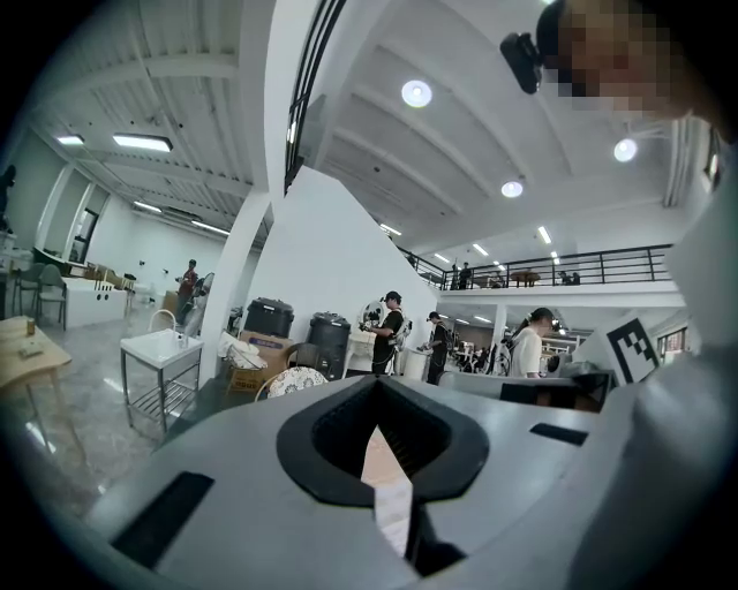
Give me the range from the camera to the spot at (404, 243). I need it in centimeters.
897.3 centimeters

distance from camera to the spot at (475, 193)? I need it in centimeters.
504.9 centimeters

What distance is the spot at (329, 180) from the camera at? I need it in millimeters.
2948 millimeters

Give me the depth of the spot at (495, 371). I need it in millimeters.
1063 millimeters

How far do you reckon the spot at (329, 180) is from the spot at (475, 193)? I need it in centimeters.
508.3 centimeters

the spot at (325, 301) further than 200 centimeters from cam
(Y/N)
Y

